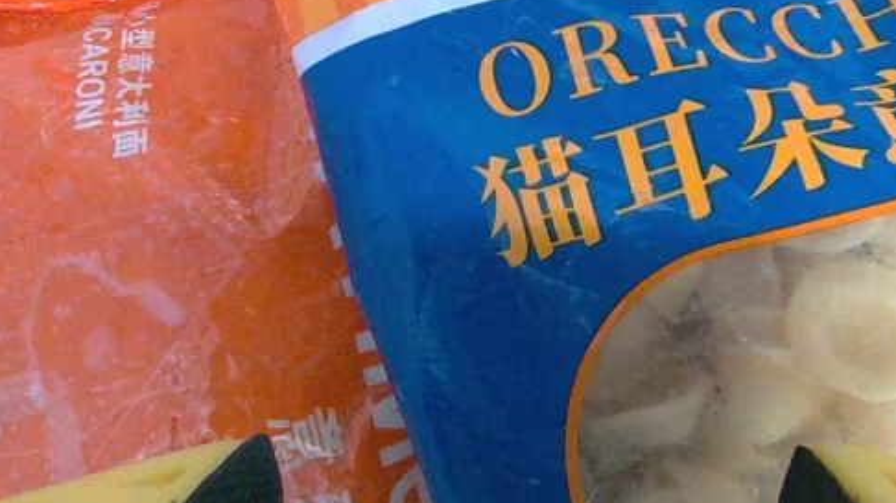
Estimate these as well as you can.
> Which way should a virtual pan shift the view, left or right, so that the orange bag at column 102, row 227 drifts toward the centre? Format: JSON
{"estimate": "left"}
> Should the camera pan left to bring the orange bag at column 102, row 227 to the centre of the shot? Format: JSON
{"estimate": "yes"}
